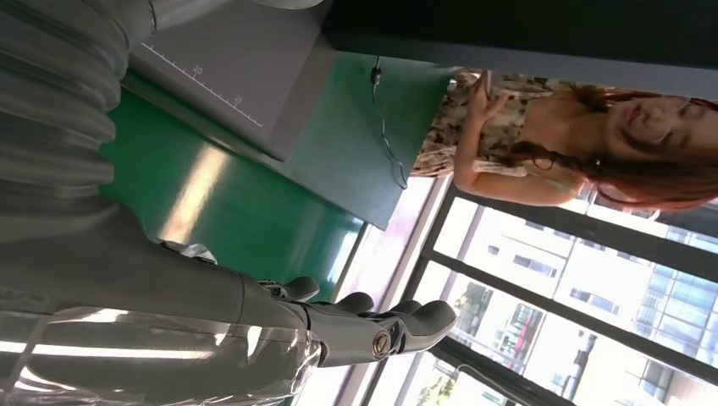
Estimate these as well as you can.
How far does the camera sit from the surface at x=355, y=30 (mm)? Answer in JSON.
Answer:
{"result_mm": 336}
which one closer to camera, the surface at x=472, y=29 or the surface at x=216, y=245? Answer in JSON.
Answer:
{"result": "surface at x=472, y=29"}
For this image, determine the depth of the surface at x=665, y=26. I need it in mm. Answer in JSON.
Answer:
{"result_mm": 222}
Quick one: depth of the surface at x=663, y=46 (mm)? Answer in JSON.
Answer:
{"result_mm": 220}
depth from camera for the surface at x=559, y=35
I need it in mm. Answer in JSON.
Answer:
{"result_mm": 250}
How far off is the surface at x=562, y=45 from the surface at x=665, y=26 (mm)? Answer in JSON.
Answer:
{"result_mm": 55}
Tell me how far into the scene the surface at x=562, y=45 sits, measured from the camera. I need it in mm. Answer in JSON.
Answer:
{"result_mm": 247}
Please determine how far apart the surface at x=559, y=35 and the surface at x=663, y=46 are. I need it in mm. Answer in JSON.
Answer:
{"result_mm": 59}
